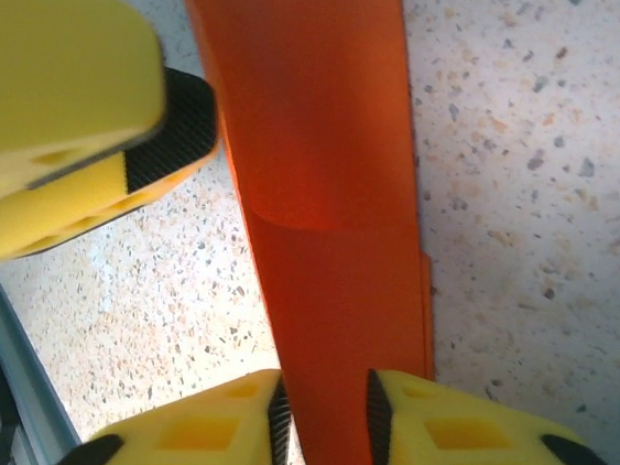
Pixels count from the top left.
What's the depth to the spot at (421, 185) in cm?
About 10.7 cm.
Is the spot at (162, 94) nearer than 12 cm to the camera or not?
Yes
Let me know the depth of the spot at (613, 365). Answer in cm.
7.7 cm, roughly.
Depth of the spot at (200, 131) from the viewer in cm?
9.0 cm from the camera.
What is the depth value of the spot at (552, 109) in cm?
The spot at (552, 109) sits about 8.8 cm away.
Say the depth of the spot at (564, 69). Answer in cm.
Looks like 8.6 cm.
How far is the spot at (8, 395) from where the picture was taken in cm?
It's about 33.5 cm away.
